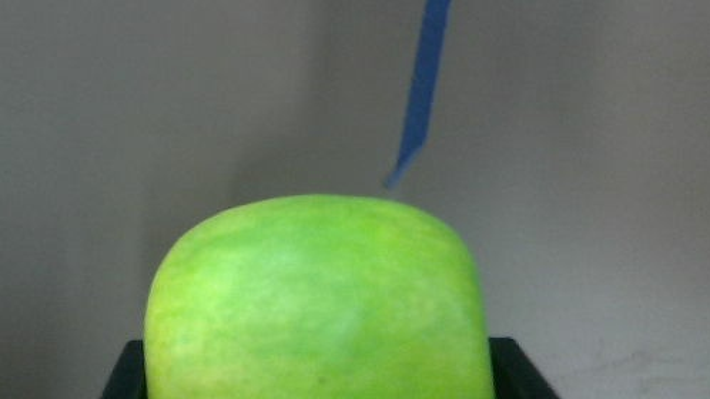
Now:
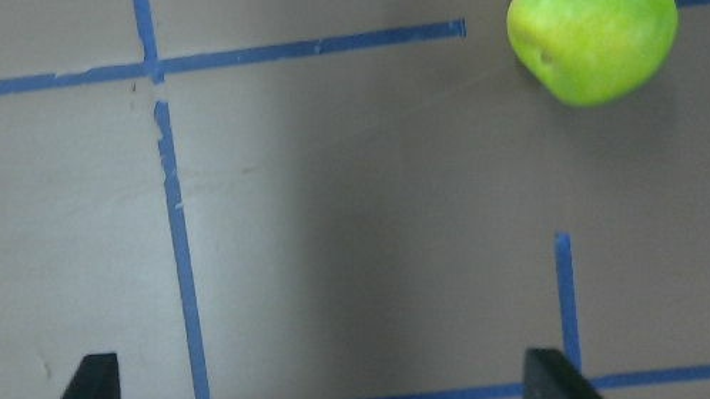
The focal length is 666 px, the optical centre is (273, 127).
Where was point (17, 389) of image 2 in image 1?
out of view
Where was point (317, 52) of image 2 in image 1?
out of view
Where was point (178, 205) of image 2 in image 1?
out of view
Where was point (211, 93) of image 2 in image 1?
out of view
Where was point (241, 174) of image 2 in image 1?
out of view
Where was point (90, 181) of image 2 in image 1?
out of view
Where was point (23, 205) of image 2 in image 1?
out of view
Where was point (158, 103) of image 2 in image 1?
out of view
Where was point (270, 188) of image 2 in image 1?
out of view
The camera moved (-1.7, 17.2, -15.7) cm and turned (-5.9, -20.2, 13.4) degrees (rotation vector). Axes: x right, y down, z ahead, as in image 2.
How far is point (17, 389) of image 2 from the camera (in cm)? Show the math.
In image 1: out of view, so can't triangulate
Estimated depth ≈ 45.1 cm
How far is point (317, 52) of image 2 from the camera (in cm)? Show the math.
In image 1: out of view, so can't triangulate
Estimated depth ≈ 40.5 cm
